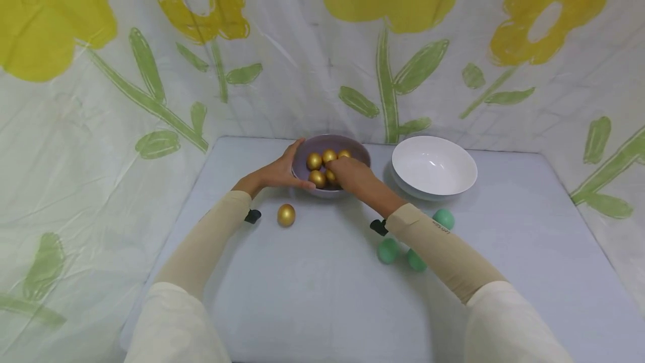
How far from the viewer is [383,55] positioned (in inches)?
18.73

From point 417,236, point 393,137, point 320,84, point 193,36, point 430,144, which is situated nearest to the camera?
point 417,236

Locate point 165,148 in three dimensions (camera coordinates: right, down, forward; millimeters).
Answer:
(-353, -82, 524)

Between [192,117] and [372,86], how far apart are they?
0.454m

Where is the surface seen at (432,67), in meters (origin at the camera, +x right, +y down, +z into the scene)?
(0.218, -0.260, 0.488)

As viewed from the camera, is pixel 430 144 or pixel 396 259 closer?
pixel 396 259

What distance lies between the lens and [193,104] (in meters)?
0.599

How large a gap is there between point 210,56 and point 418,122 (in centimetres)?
51.6

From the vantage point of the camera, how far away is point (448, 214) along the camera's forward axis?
0.562 meters

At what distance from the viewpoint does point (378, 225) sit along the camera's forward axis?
50.4cm

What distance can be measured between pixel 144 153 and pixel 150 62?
0.200 meters

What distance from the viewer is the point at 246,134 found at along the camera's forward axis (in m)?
0.722

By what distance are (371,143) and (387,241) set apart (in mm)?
345

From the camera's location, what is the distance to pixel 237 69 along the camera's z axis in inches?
20.85

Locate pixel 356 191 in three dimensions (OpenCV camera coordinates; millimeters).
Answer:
(59, 22, 475)

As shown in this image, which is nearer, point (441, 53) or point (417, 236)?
point (417, 236)

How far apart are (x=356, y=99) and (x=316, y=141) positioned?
156 mm

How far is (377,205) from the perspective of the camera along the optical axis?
0.452 m

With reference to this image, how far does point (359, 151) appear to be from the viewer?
634 mm

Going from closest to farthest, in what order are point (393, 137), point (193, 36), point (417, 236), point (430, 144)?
point (417, 236), point (193, 36), point (430, 144), point (393, 137)

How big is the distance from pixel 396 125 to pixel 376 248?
365mm

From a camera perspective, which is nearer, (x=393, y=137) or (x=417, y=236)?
(x=417, y=236)

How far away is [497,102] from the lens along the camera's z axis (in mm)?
544
